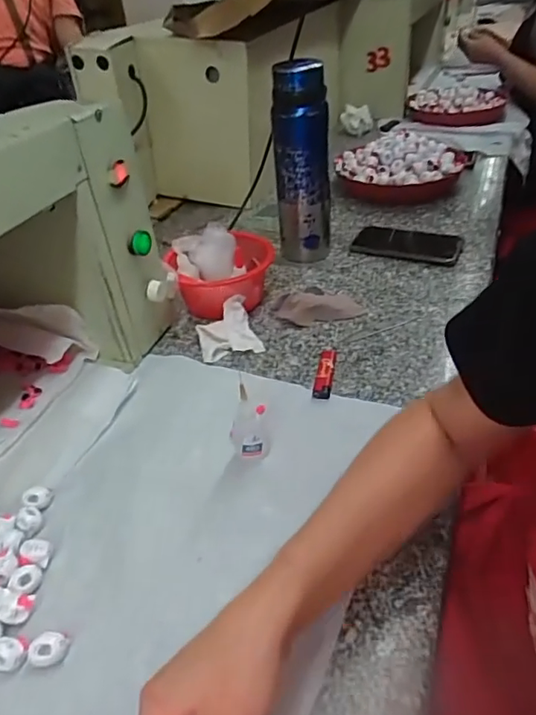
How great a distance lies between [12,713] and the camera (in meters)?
0.364

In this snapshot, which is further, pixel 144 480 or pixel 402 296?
pixel 402 296

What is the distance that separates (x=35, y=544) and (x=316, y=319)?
16.46 inches

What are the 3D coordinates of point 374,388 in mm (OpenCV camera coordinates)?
(119, 34, 593)

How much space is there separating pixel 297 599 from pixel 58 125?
0.451 m

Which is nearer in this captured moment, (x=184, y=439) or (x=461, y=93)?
(x=184, y=439)

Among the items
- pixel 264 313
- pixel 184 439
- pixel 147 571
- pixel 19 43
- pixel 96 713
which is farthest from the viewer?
pixel 19 43

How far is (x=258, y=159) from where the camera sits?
3.436 ft

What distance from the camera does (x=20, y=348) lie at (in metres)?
0.630

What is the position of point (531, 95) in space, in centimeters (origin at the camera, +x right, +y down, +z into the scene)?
(69.6, -69.0, 140.7)

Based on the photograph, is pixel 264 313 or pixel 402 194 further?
pixel 402 194

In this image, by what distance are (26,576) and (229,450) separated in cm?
20.6

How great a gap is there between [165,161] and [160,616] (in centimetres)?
84.3

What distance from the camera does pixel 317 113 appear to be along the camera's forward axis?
2.325ft

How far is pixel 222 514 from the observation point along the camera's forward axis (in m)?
0.480

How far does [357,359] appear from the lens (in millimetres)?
639

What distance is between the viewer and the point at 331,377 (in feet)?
1.977

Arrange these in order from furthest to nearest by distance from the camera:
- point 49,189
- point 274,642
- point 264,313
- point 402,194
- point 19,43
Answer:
point 19,43 → point 402,194 → point 264,313 → point 49,189 → point 274,642

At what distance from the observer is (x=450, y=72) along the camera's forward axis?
5.732ft

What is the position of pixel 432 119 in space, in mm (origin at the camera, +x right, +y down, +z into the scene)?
(391, -567, 1271)

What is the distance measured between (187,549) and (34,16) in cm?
178.4

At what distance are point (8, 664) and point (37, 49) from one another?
1.786 metres

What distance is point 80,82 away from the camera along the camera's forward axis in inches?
36.33
